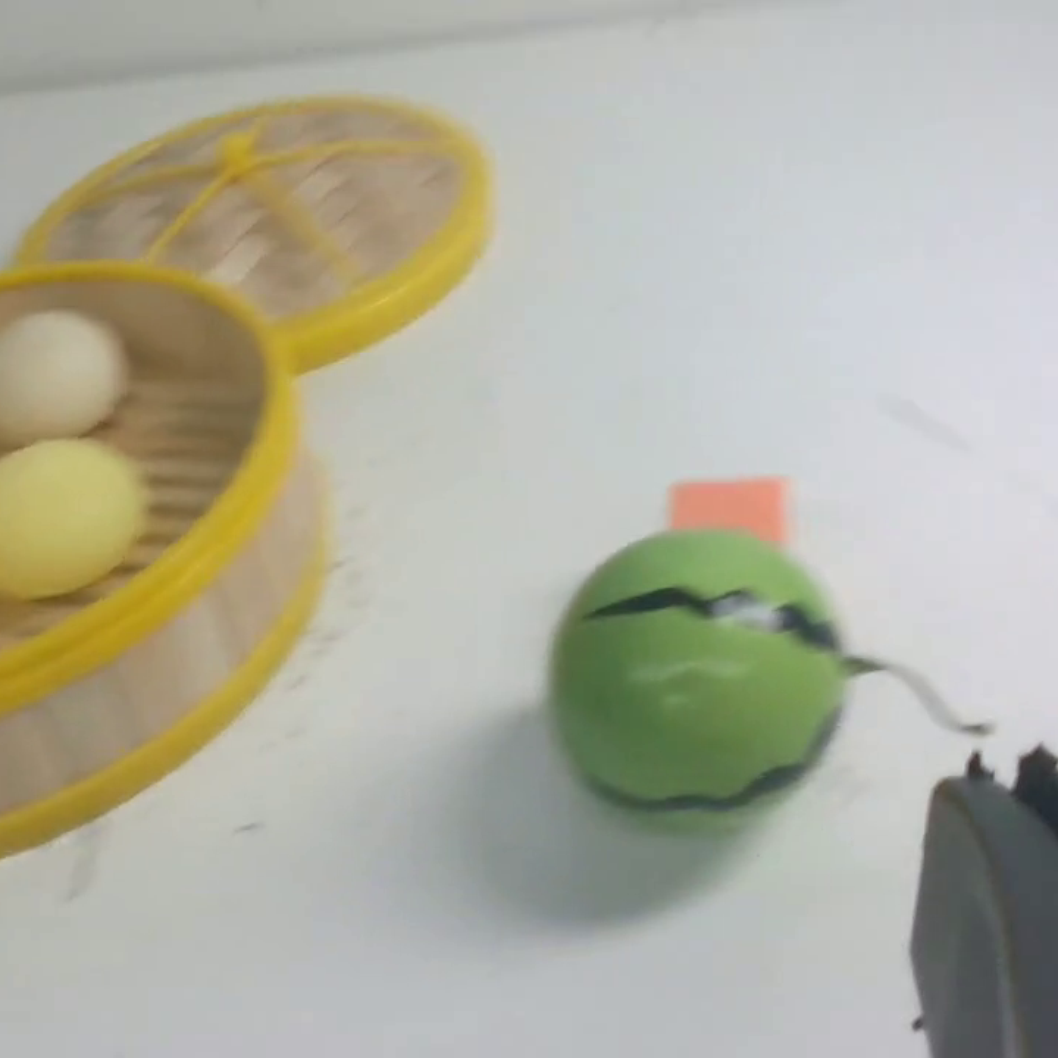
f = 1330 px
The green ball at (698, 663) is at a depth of 12.0 inches.
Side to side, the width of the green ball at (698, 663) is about 2.7 inches.
